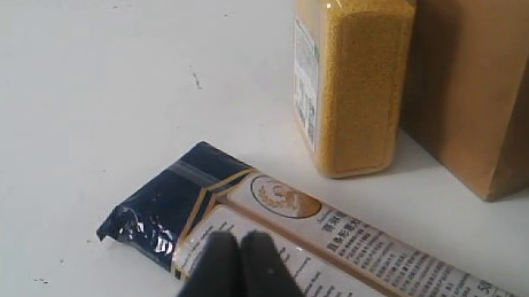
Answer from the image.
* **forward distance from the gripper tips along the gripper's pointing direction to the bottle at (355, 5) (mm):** 204
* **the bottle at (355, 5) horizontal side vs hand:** right
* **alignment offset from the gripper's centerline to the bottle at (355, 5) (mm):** right by 64 and up by 25
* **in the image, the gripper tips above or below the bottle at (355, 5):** below
